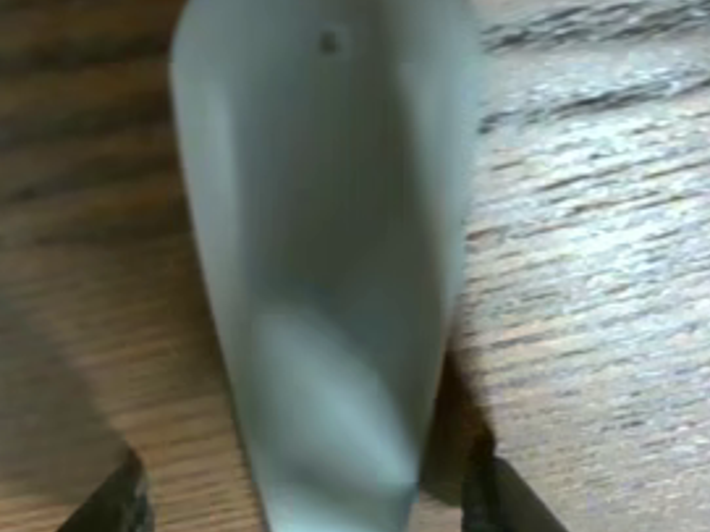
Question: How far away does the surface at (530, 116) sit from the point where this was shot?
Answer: 0.071 m

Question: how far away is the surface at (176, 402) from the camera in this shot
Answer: 0.088 m

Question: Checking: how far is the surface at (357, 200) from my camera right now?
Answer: 0.068 m

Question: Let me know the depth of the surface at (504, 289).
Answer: 0.083 m

